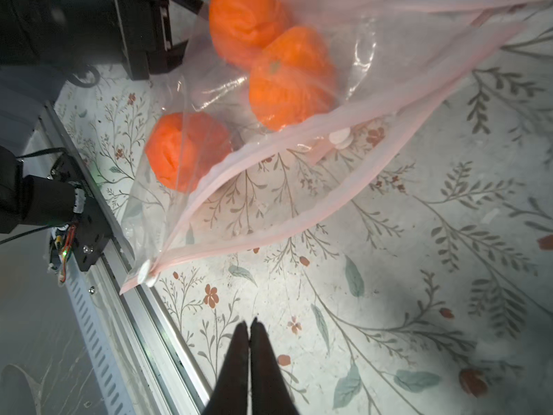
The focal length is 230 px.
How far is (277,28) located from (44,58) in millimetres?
172

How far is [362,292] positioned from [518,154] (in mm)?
114

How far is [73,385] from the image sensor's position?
0.27 meters

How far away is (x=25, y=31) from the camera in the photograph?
0.14 metres

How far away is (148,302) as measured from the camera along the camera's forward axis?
24.1 cm

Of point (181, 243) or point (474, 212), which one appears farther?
point (181, 243)

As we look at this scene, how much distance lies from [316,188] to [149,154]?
141mm

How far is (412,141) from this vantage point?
16.7 cm

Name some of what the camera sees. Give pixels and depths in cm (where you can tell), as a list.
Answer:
- bag (234, 201): 21.6 cm
- white slider (146, 273)
- pink zip (289, 229): 19.1 cm

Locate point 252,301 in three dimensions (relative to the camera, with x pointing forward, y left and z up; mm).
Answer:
(194, 21, -73)

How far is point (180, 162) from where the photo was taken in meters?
0.18

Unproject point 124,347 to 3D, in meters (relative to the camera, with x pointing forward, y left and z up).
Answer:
(0.243, 0.170, -0.145)

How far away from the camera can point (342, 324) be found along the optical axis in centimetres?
16.6

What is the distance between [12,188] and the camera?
0.24 meters

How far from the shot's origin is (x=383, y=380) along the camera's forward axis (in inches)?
6.02

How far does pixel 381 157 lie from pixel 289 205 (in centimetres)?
7.4

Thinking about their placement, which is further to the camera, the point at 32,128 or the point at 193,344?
the point at 32,128

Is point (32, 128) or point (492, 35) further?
point (32, 128)
